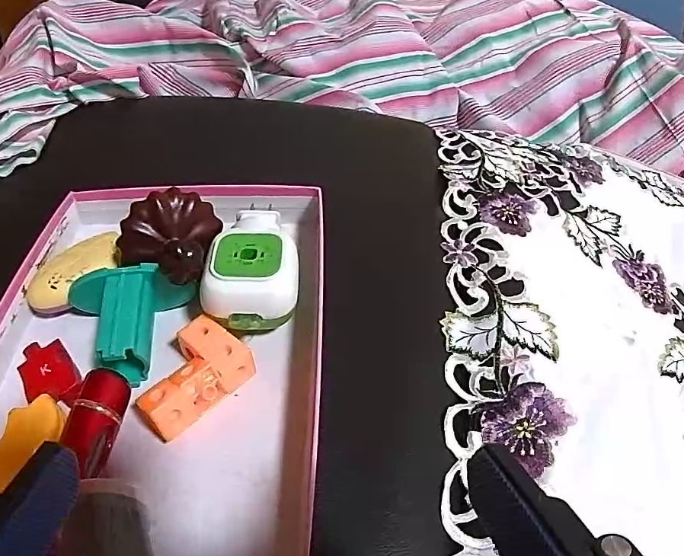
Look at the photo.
Seen from the camera, pixel (327, 14) lies at a depth of 68 centimeters.
Pixel (393, 148) and pixel (177, 265) are 26 centimeters apart.
Between pixel (528, 371) and pixel (76, 36), the object deeper in the scene is pixel (76, 36).
The estimated depth of pixel (177, 265) from the camera is 23 centimeters.
Of pixel (439, 84) and pixel (393, 148), the shallower in depth is pixel (393, 148).
